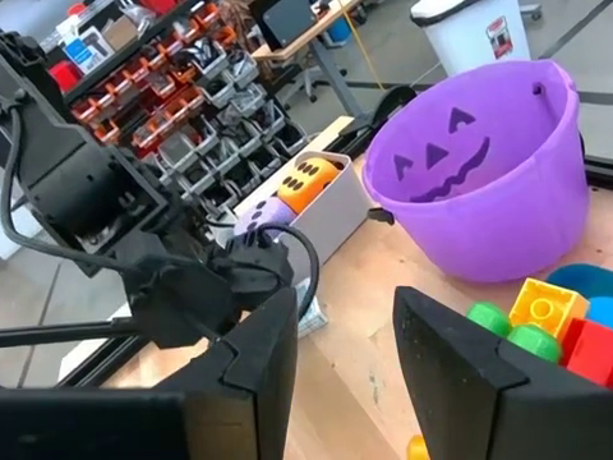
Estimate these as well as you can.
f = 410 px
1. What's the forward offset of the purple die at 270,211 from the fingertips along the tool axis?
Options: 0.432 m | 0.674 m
0.432 m
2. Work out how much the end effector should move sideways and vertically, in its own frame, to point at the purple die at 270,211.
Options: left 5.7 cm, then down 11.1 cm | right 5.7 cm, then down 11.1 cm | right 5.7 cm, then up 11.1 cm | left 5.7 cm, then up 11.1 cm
left 5.7 cm, then down 11.1 cm
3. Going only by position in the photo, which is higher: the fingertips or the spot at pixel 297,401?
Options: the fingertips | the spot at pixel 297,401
the fingertips
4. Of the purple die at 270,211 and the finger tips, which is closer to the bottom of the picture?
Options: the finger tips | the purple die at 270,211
the finger tips
